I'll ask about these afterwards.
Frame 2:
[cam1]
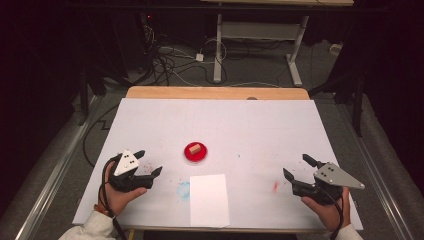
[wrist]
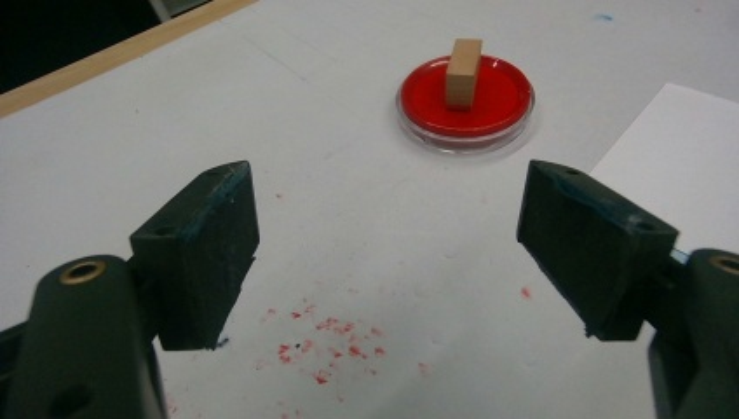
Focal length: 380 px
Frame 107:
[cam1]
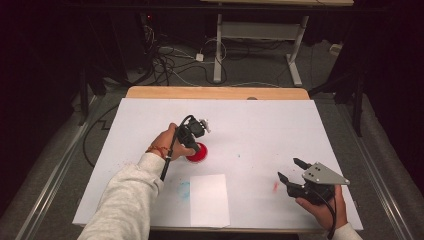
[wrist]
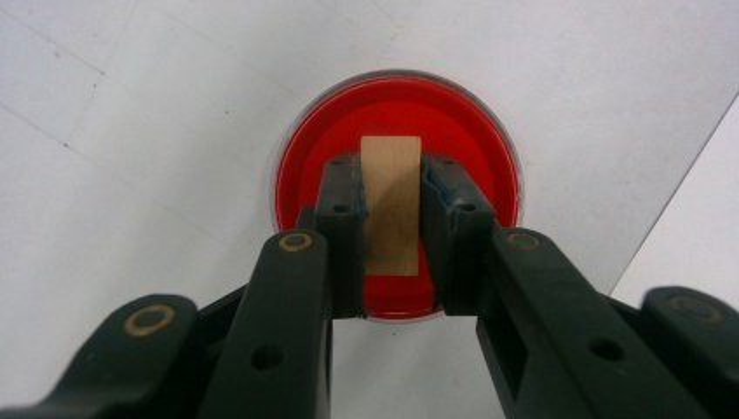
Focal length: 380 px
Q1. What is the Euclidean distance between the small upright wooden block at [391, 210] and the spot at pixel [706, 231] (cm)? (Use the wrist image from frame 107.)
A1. 11.1

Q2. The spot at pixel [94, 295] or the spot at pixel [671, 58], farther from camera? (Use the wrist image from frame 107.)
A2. spot at pixel [94, 295]

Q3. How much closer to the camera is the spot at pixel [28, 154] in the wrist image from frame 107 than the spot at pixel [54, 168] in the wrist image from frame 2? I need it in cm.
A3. 11.9

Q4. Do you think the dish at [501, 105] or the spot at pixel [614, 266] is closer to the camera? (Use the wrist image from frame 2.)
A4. spot at pixel [614, 266]

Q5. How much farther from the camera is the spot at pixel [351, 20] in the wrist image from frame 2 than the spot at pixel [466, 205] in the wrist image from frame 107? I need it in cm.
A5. 24.8

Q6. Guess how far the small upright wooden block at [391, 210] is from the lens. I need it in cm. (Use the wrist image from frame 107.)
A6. 10.4

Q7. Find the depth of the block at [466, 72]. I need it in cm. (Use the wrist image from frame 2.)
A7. 20.0

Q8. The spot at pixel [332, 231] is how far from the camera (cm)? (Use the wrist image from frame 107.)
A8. 8.0

